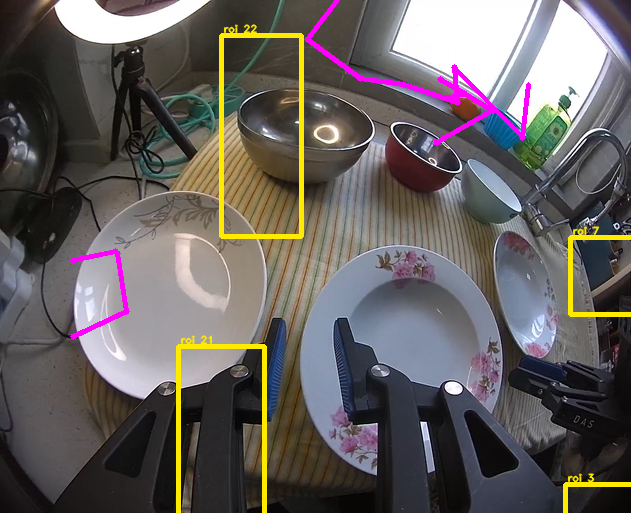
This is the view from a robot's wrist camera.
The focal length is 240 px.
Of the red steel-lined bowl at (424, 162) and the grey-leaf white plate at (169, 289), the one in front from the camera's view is the grey-leaf white plate.
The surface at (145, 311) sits 6.7 inches from the camera.
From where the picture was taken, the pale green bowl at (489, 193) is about 9.6 inches away.
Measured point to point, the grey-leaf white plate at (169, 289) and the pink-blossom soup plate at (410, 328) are 8.5 inches apart.
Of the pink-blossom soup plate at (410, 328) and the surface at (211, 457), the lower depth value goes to the surface at (211, 457).
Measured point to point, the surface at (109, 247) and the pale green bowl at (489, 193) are 17.2 inches apart.
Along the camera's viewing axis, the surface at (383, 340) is 7.6 inches out.
